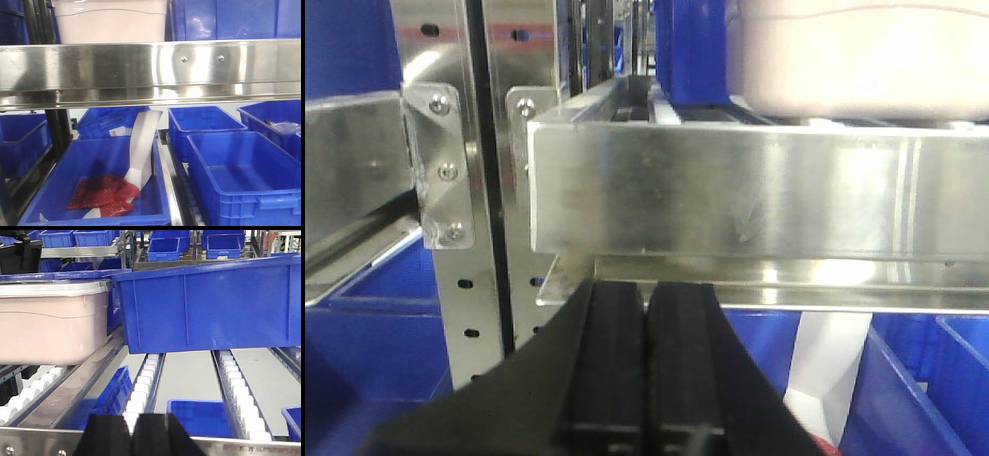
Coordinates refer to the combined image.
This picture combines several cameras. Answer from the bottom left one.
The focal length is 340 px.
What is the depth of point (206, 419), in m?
1.300
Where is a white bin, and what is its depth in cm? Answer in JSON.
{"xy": [25, 322], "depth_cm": 61.2}
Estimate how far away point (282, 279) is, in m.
0.617
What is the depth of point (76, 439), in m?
0.336
